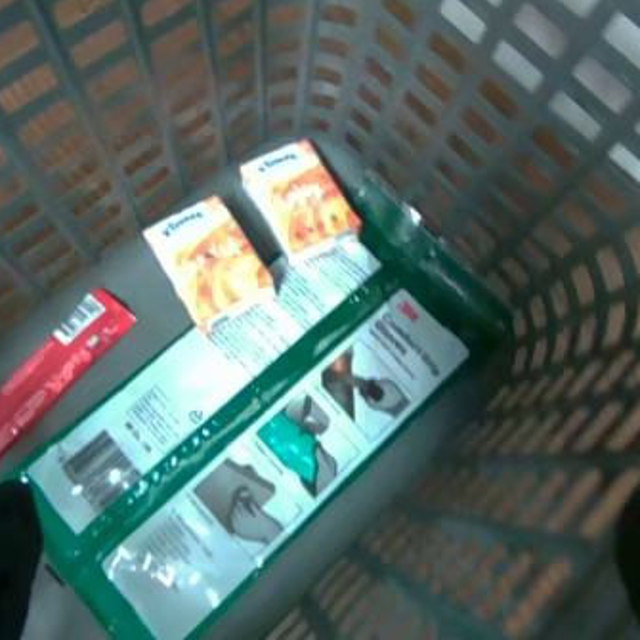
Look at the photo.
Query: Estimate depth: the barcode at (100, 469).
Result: approx. 35.1 cm
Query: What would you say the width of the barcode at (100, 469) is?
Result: approx. 3.1 cm
